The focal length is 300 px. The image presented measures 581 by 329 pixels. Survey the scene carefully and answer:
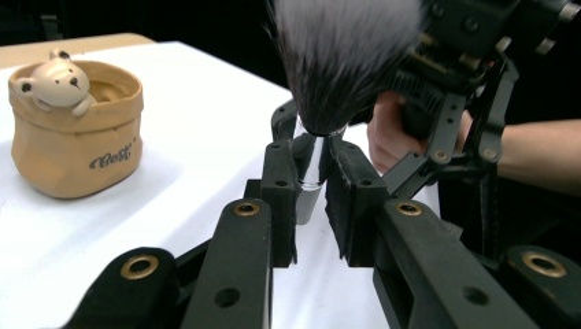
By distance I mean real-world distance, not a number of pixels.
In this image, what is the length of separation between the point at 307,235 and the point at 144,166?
0.159 meters

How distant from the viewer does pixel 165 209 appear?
0.237m

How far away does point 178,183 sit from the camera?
26.4cm

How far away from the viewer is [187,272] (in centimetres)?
6.7

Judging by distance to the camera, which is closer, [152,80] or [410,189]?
[410,189]

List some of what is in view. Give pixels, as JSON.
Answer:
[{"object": "makeup brush", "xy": [347, 58]}]

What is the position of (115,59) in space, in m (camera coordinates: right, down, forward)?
(-0.246, -0.148, 0.418)

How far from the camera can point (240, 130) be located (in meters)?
0.367

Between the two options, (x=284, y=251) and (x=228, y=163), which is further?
(x=228, y=163)

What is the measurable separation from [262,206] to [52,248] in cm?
18.5

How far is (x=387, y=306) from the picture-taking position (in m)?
0.073

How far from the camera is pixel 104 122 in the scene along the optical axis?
0.644ft

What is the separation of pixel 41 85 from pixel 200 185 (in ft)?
0.454

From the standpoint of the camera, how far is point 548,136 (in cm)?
28.2

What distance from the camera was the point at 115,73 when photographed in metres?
0.234

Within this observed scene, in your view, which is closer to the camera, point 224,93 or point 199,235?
point 199,235

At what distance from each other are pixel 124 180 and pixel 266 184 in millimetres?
213

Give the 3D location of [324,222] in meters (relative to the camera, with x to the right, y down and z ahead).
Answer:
(0.033, 0.056, 0.281)
